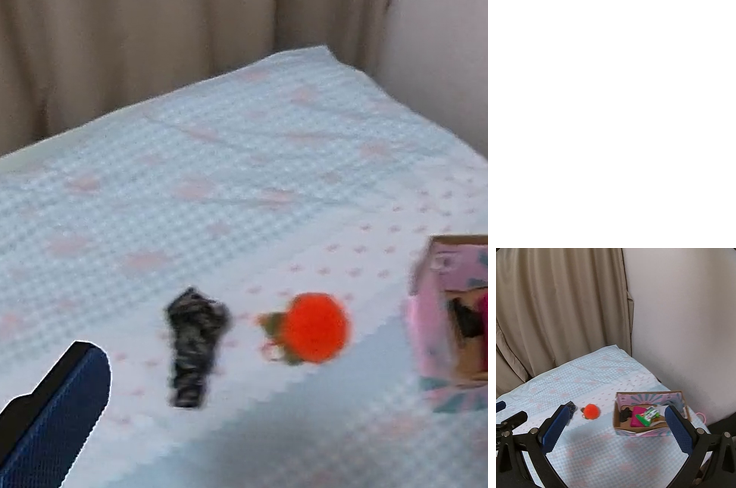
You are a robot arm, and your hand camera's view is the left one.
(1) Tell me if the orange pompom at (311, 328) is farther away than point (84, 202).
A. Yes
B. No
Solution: B
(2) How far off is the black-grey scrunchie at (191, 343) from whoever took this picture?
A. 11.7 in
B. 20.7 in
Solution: B
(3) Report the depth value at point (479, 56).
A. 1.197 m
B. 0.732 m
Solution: B
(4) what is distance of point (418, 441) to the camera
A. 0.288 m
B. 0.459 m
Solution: B
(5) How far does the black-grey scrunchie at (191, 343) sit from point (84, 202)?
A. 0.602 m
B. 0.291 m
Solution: B
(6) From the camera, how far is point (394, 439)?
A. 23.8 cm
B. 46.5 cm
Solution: B
